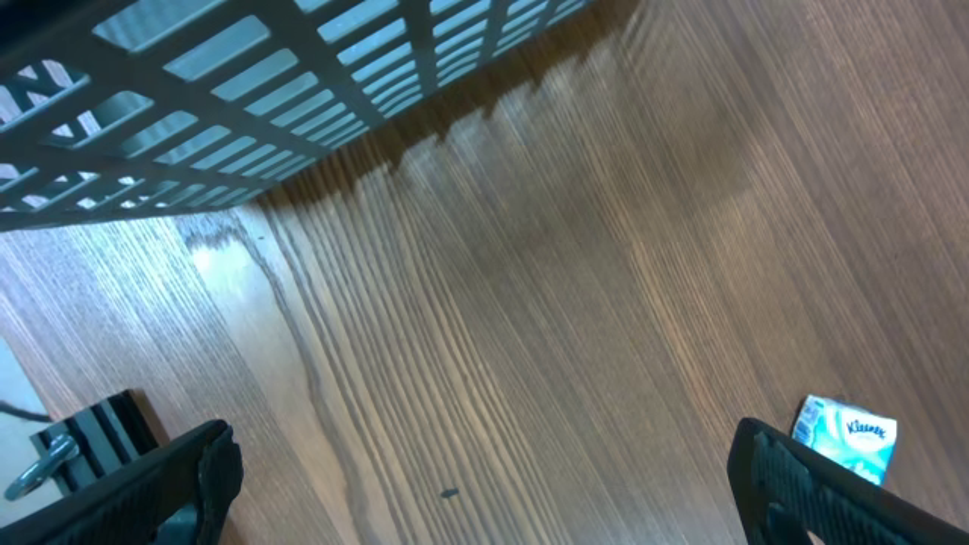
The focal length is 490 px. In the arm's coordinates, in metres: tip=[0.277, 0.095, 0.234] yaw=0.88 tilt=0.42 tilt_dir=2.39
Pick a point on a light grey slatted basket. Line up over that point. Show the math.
Light grey slatted basket: at (179, 99)
Where the gripper would land: (474, 311)
Gap right in the picture ≈ -0.085 m
Gap up in the picture ≈ 0.080 m
Picture right, in the arm's axes = (cos(yaw), sin(yaw)) = (cos(0.88), sin(0.88)) = (0.637, 0.771)
Picture up, in the arm's axes = (-sin(yaw), cos(yaw)) = (-0.771, 0.637)
Move = gap right × picture right + gap up × picture up = -0.085 × (0.637, 0.771) + 0.080 × (-0.771, 0.637) = (-0.116, -0.015) m
New position = tip + move = (0.277, 0.095) + (-0.116, -0.015) = (0.161, 0.080) m
Distance to move = √((-0.116)² + (-0.015)²) = 0.117 m
Lined up before the move (within 0.02 m)? 0.117 ≥ 0.02, so no
